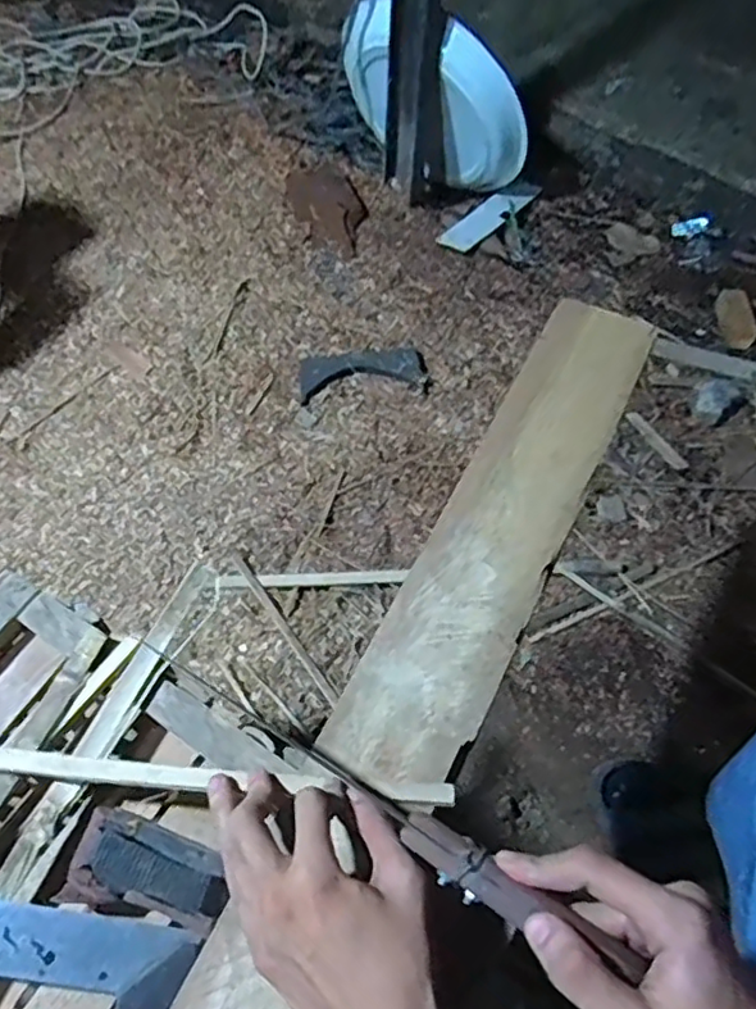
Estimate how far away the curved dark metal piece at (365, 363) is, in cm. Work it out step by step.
Endpoints: (298, 381), (427, 368)
Actual span ≈ 20.2 cm
Apparent span = sqrt((427 - 298)^2 + (381 - 368)^2) = 130 px
Focal length ≈ 730 px
Distance = focal length * actual span / apparent span = 730 * 20.2 / 130 = 113.4 cm
